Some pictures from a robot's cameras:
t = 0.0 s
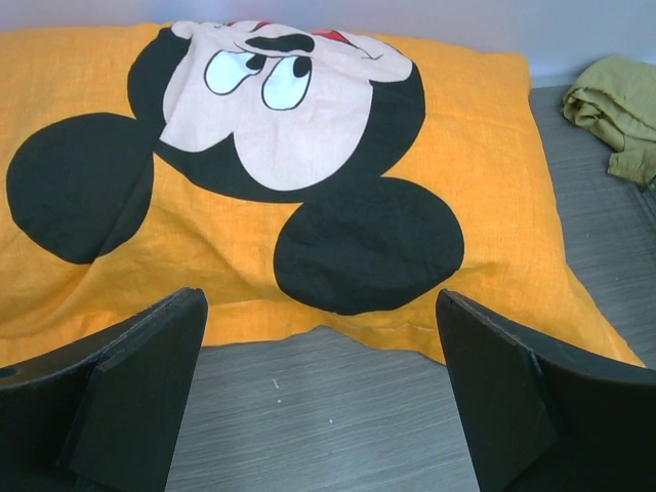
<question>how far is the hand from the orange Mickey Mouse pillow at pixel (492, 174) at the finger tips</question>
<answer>~10.6 inches</answer>
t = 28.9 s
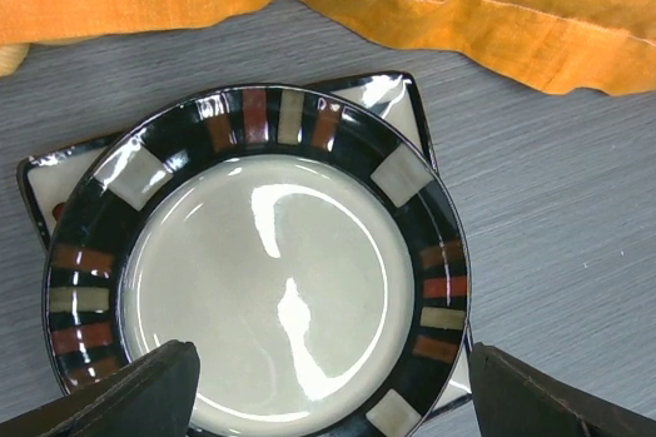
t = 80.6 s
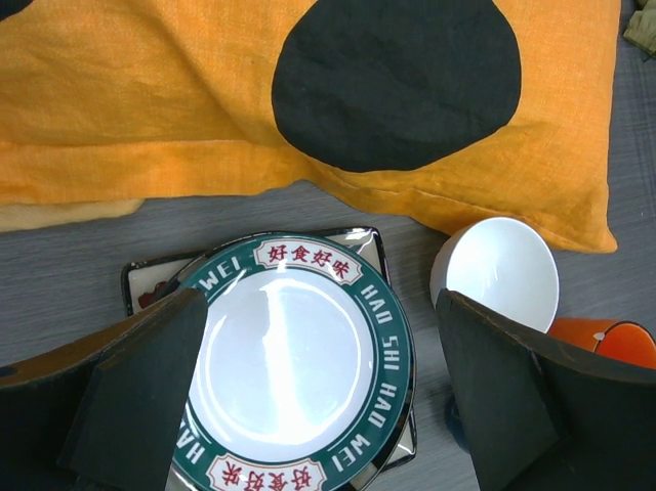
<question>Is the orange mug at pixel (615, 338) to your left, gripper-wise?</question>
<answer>No</answer>
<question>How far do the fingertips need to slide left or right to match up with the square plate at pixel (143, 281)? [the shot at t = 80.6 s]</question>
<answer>Left 5.2 inches</answer>
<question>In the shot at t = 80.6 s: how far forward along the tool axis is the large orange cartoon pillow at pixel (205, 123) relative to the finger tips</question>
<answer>~5.8 inches</answer>
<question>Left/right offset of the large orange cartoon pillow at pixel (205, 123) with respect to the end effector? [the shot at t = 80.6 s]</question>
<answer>Left 3.0 inches</answer>
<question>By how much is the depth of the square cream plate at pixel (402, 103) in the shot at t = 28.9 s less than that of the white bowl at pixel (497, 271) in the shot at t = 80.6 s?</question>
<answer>4.4 inches</answer>
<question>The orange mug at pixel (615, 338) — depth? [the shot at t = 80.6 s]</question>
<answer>~13.8 inches</answer>
